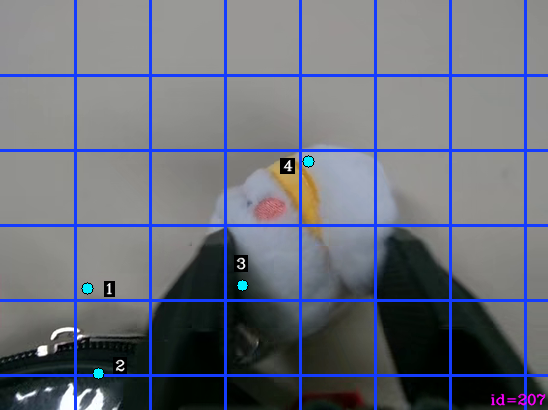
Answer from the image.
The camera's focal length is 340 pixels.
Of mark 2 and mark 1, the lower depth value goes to mark 2.
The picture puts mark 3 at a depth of 8.5 cm.
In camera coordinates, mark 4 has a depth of 9.1 cm.
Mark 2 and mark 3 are 5.7 cm apart.
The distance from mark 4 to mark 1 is 9.4 cm.
